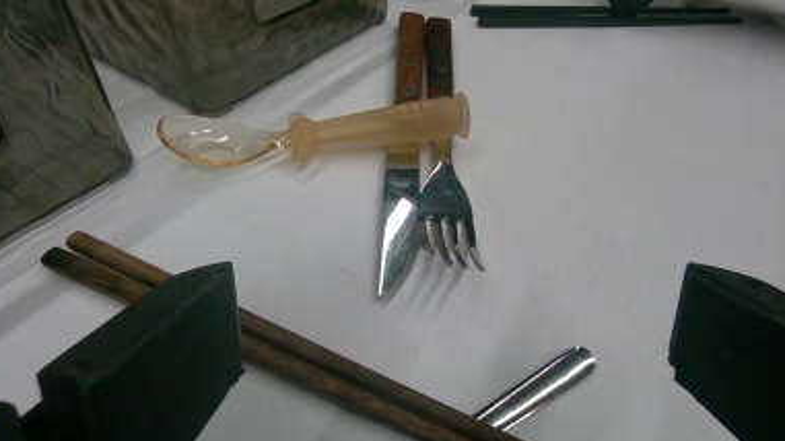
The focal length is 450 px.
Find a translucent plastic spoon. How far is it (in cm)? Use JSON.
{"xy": [215, 143], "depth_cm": 19.1}
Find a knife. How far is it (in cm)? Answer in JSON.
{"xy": [400, 242], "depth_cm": 17.0}
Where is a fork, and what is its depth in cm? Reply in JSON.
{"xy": [446, 207], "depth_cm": 18.5}
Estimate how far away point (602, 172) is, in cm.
22.0
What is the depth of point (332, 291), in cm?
15.6
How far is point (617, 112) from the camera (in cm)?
25.7
